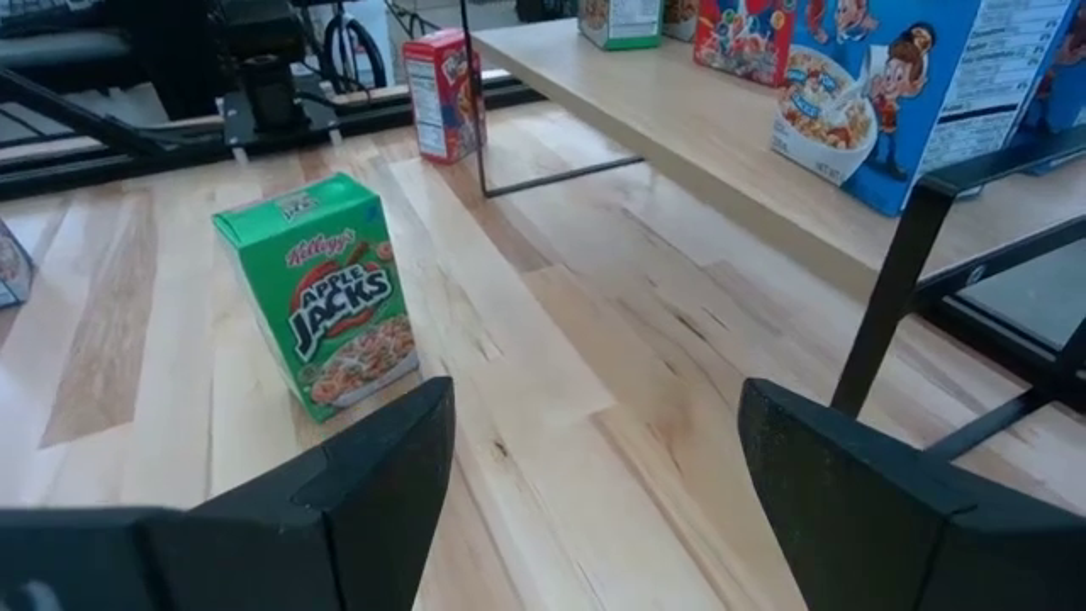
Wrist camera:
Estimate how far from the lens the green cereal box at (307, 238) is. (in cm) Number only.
26.3
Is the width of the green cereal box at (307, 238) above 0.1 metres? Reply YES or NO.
NO
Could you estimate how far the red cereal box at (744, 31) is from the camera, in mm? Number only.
316
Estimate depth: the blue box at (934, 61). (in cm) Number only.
16.6
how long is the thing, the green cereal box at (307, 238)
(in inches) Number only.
4.9
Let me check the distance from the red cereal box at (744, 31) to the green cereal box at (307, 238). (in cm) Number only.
26.8
